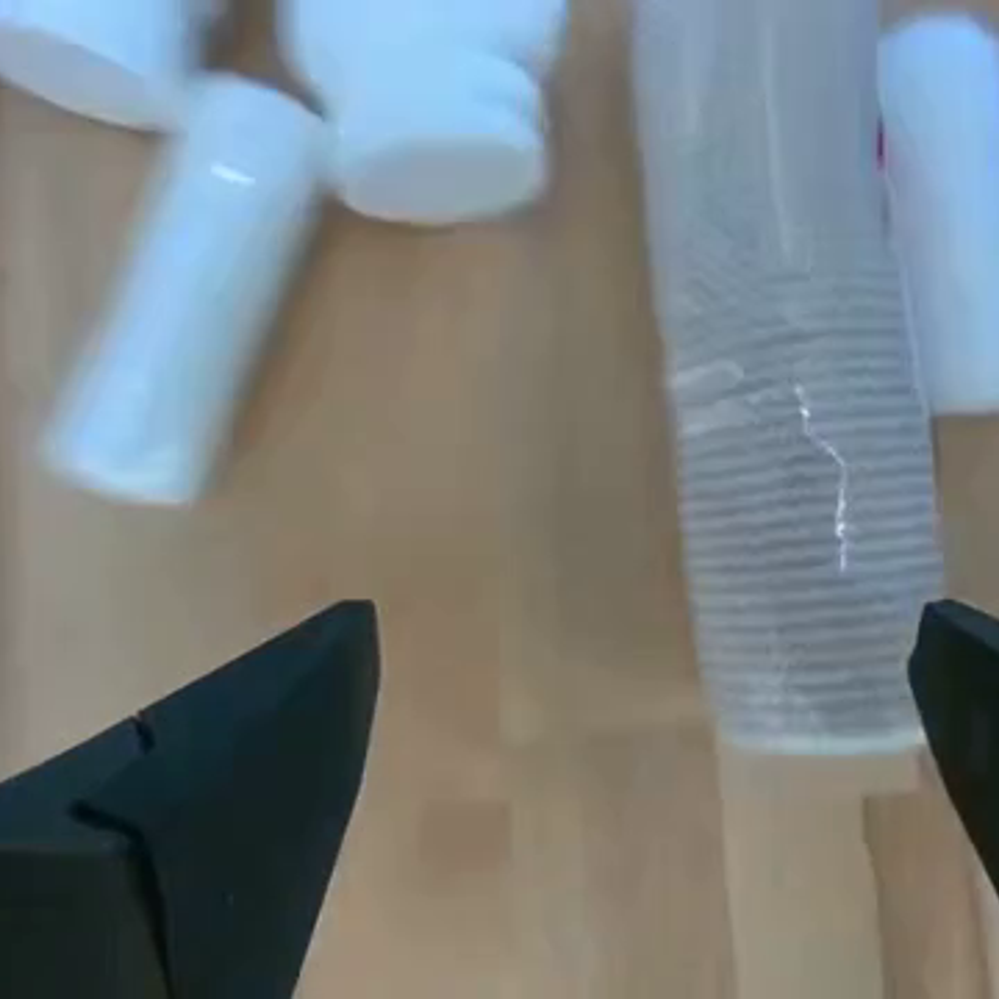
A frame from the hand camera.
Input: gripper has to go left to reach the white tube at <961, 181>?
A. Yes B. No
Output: B. No
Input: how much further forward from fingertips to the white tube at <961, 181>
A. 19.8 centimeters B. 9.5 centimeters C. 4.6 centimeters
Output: B. 9.5 centimeters
